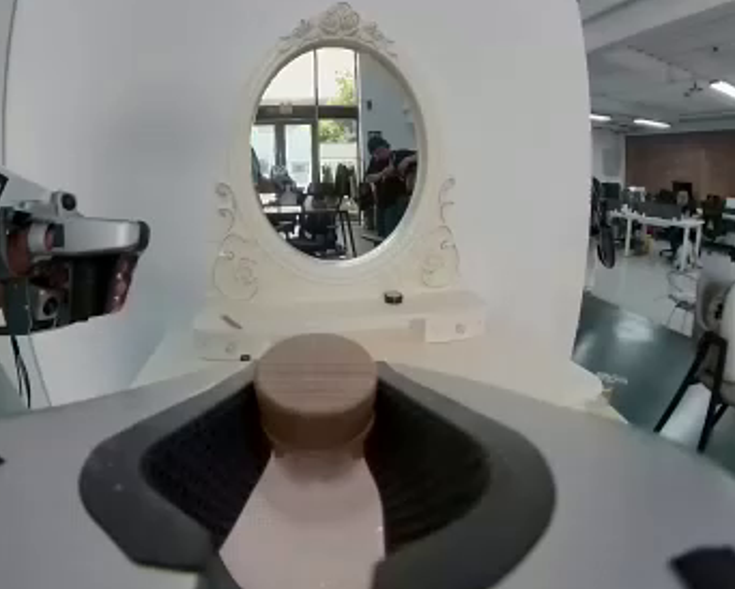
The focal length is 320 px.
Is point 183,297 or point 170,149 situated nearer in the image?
point 170,149

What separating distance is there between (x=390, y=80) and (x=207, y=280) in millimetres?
720

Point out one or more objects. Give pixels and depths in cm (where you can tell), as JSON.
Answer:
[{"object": "round tan cap", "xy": [314, 400], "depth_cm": 9.2}, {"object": "small beige-pink bottle", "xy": [310, 516]}, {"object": "table", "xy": [342, 323], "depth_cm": 80.5}]

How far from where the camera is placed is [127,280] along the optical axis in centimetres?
24.7

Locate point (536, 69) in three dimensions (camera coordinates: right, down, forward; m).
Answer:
(0.555, -0.653, 0.811)

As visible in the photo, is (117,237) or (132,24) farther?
(132,24)

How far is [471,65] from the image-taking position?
0.750 meters

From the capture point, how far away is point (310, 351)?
0.345 ft

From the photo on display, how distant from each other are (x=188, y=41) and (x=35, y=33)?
1.568 ft

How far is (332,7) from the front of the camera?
0.589 metres

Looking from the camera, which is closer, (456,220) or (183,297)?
(183,297)

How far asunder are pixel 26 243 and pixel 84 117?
665 millimetres

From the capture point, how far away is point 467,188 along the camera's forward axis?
2.853 feet

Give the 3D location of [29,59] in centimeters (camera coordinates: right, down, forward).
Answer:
(-88.9, -56.6, 41.9)

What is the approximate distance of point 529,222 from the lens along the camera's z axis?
3.184 ft

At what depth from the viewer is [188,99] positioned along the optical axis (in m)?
0.597

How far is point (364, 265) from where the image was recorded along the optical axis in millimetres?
875

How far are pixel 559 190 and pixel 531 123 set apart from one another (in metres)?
0.241
